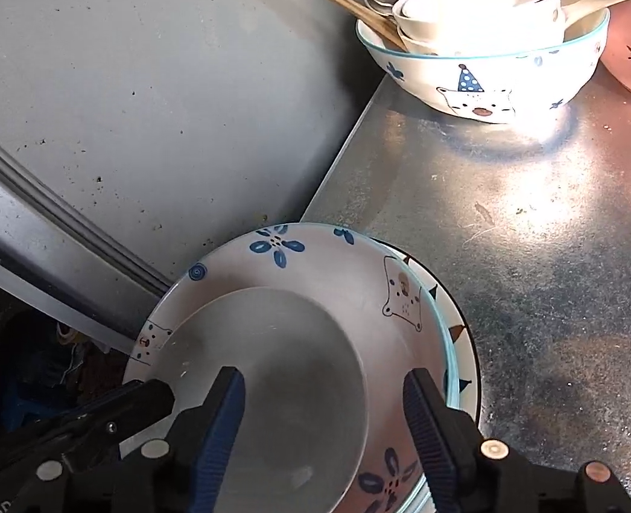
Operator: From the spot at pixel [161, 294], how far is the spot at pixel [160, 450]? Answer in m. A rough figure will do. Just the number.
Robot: 0.21
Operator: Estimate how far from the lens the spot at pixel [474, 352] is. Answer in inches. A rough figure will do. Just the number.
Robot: 6
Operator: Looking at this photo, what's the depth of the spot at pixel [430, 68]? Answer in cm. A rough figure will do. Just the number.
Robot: 19
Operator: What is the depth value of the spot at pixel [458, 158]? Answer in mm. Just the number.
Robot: 254
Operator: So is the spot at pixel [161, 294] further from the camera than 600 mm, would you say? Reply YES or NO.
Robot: NO.
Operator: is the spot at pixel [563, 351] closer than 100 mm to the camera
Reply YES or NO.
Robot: NO.
